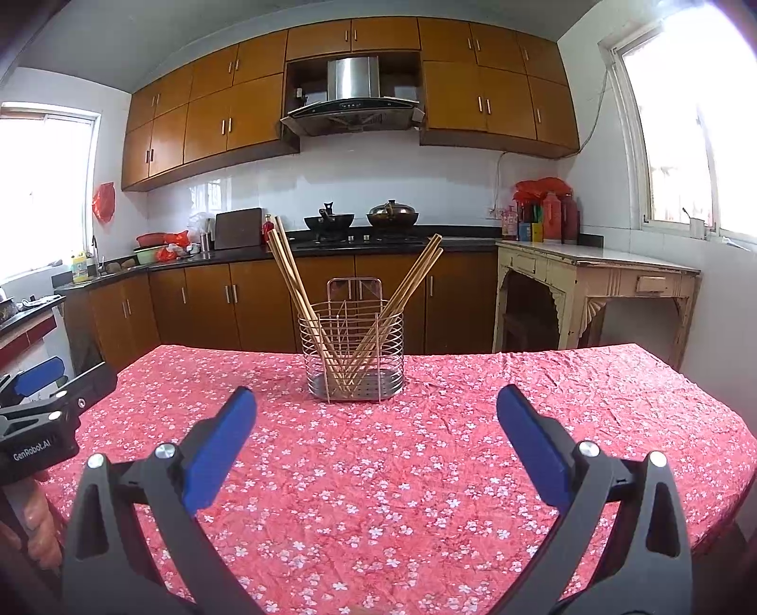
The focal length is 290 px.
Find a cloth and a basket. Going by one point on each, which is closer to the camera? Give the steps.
Cloth: pixel (406, 503), depth ≈ 23.3 cm
Basket: pixel (364, 366), depth ≈ 40.7 cm
Compare the depths: 23.3 < 40.7
Closer: cloth
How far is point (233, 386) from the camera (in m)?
0.438
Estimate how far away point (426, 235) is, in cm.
198.0
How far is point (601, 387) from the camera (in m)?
0.382
